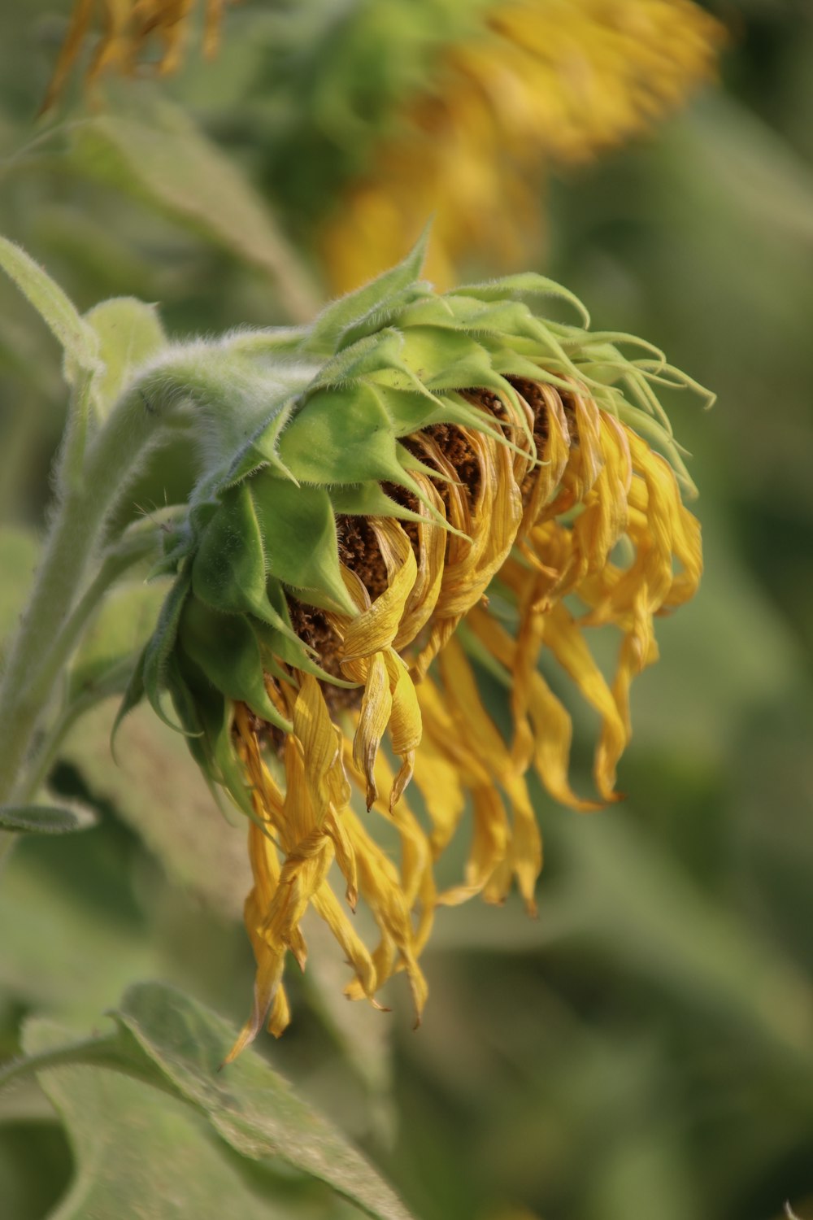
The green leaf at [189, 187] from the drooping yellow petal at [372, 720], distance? 216 mm.
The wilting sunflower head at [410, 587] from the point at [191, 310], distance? 370 mm.
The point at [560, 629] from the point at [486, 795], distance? 36 mm.
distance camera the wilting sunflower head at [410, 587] 412 mm.
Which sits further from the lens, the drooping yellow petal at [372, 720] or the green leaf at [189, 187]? The green leaf.
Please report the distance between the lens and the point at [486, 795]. 472 mm.
